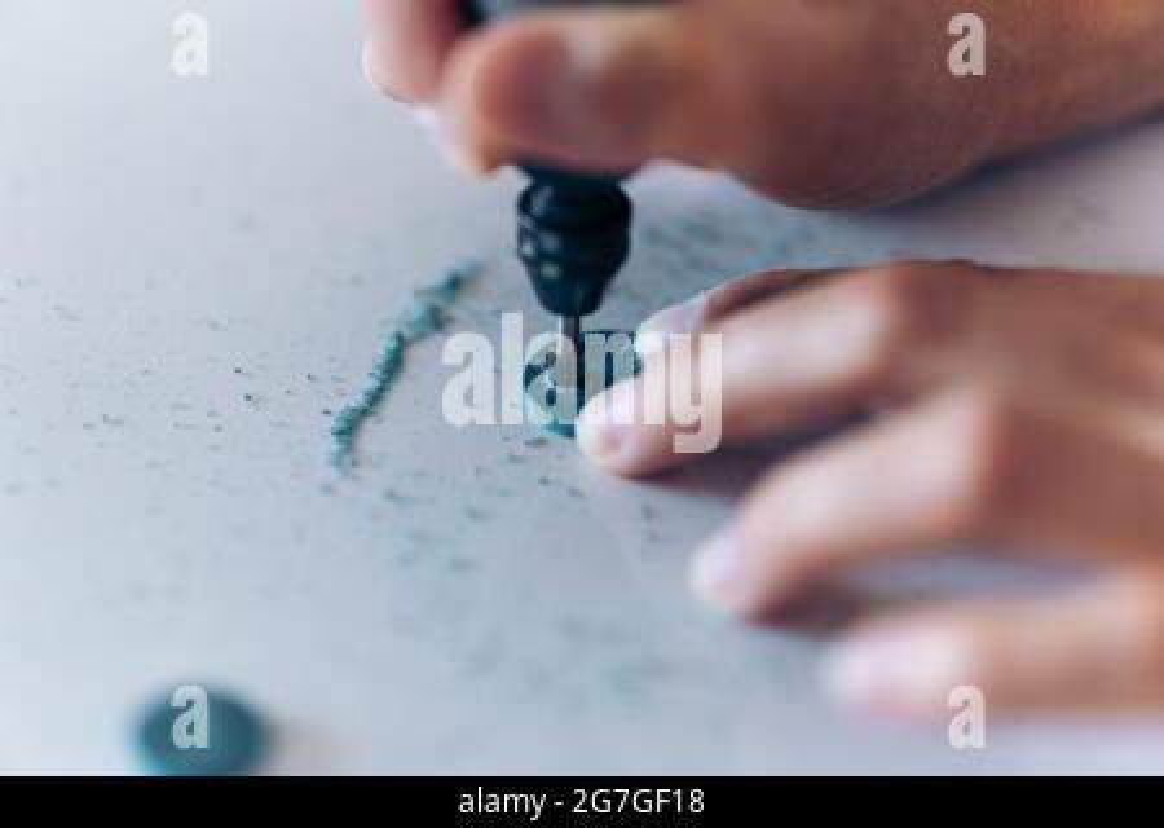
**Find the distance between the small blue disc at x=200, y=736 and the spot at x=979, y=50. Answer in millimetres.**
Estimated: 203 millimeters.

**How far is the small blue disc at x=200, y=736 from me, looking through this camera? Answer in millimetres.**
I'd estimate 378 millimeters.

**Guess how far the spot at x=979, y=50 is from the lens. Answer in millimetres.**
483 millimeters, roughly.

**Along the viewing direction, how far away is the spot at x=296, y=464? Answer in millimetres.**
Its depth is about 422 millimeters.

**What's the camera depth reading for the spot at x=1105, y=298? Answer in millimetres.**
About 433 millimeters from the camera.

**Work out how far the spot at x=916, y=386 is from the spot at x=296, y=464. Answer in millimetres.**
Roughly 103 millimeters.

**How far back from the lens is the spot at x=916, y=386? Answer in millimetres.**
391 millimeters.

